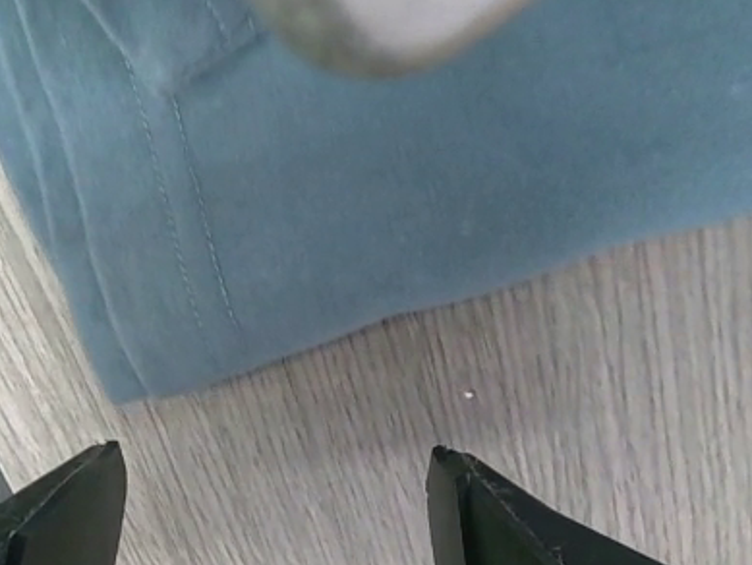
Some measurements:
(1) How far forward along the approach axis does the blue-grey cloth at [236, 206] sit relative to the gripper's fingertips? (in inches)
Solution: approx. 1.6 inches
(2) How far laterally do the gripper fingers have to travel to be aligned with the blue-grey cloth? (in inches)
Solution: 0.3 inches to the left
